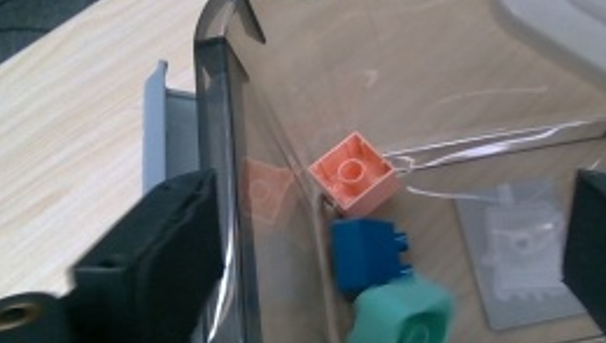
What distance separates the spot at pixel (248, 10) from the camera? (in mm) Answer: 172
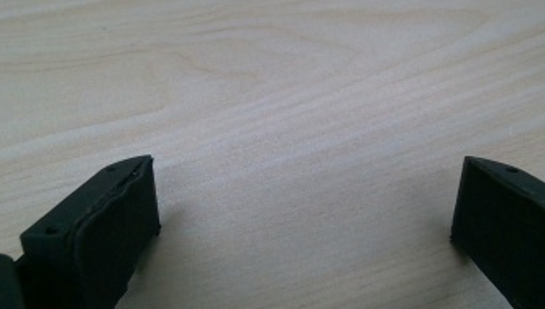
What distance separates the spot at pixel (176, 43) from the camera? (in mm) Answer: 135
